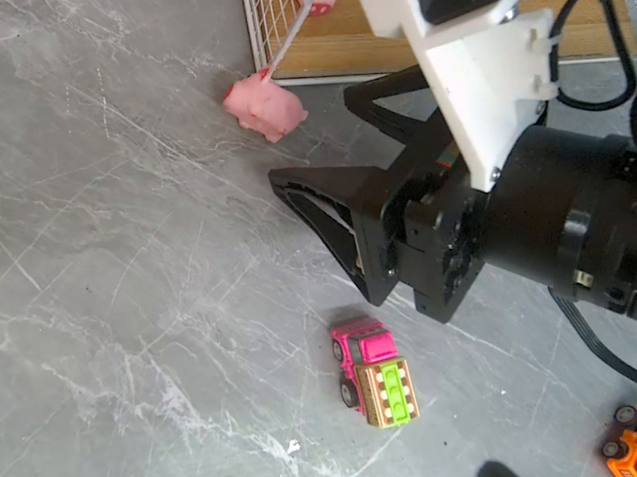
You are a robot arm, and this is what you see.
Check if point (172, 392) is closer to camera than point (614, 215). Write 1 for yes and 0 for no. 0
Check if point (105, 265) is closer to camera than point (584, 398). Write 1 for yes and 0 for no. 1
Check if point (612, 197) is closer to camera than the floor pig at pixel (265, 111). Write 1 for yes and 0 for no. 1
